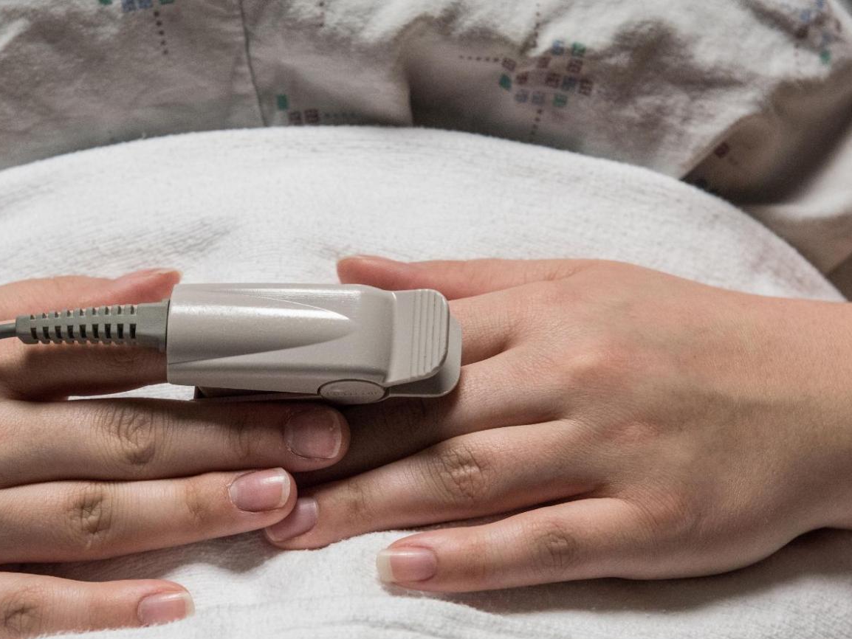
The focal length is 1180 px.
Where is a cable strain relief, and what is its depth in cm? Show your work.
Position in the image: (99, 325)
Edge pixels: (16, 327), (164, 323)
Apparent size = sqrt((164 - 16)^2 + (327 - 323)^2) = 148 px
True size ≈ 3.1 cm
Distance from the camera = focal length * true size / apparent size = 1180 * 3.1 / 148 = 24.7 cm
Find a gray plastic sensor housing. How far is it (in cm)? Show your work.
Position in the image: (310, 342)
Edge pixels: (165, 336), (461, 348)
Apparent size = sqrt((461 - 165)^2 + (348 - 336)^2) = 296 px
True size ≈ 6.1 cm
Distance from the camera = focal length * true size / apparent size = 1180 * 6.1 / 296 = 24.3 cm
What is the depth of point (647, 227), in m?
0.312
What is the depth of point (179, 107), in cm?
33.0
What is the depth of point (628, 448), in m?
0.266
